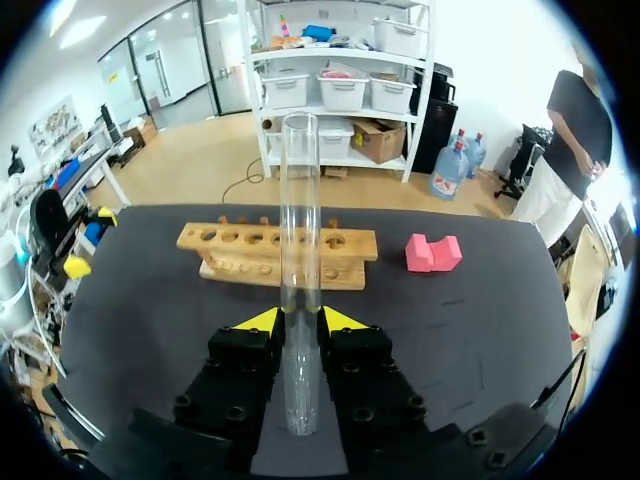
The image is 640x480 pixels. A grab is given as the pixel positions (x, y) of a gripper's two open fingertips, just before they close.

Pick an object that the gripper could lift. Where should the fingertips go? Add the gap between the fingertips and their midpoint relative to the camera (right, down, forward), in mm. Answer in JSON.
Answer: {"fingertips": [[426, 238], [437, 278]], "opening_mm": 75, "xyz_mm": [197, 39, 289]}

